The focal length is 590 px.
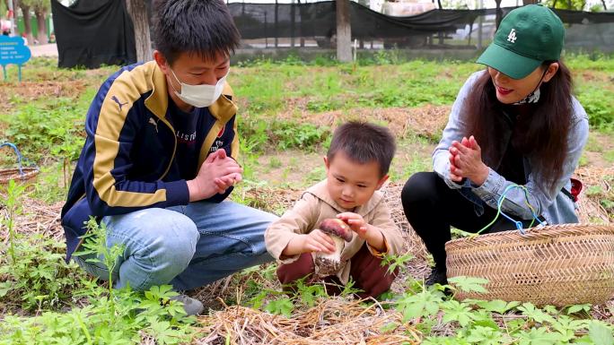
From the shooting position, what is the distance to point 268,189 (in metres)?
4.04

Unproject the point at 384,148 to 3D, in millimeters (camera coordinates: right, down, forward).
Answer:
(316, -99, 2422)

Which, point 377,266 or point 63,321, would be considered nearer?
point 63,321

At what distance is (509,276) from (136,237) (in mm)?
1391

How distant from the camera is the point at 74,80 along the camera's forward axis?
11656 mm

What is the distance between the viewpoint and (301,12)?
17.2 m

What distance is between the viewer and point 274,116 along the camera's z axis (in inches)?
280

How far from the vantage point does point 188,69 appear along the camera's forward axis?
2.29 metres

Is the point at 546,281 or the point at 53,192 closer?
the point at 546,281

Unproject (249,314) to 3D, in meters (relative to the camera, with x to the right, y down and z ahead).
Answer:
(-0.21, 0.51, 2.15)

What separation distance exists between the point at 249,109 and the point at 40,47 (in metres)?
32.6

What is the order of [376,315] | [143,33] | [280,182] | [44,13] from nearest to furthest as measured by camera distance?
[376,315] → [280,182] → [143,33] → [44,13]

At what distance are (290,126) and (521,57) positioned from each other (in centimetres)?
454

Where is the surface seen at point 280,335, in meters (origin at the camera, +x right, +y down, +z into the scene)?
(-0.09, 0.55, 2.01)

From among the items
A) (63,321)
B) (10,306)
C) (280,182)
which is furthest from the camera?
(280,182)

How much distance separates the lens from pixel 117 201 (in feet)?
7.45

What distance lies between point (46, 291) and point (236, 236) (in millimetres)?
922

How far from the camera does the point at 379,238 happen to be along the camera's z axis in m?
2.37

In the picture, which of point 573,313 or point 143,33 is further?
point 143,33

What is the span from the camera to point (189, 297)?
280 cm

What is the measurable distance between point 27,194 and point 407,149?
3.77 m

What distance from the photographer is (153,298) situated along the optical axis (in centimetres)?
206

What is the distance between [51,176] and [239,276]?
2.15 m
